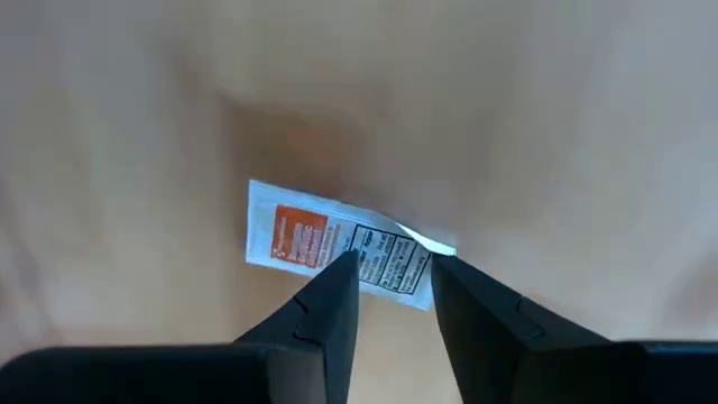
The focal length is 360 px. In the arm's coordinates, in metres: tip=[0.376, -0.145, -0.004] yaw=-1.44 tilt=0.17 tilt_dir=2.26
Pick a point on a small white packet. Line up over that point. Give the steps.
Small white packet: at (336, 242)
Where the gripper would land: (400, 263)
Gap right in the picture ≈ -0.019 m
Gap up in the picture ≈ 0.006 m
Picture right, in the arm's axes = (cos(yaw), sin(yaw)) = (cos(-1.44), sin(-1.44)) = (0.130, -0.991)
Picture up, in the arm's axes = (-sin(yaw), cos(yaw)) = (0.991, 0.130)
Move = gap right × picture right + gap up × picture up = -0.019 × (0.130, -0.991) + 0.006 × (0.991, 0.130) = (0.003, 0.020) m
New position = tip + move = (0.376, -0.145) + (0.003, 0.020) = (0.379, -0.125) m
Length of the move = √(0.003² + 0.020²) = 0.02022 m
Lined up before the move (within 0.02 m)? 0.02022 ≥ 0.02, so no
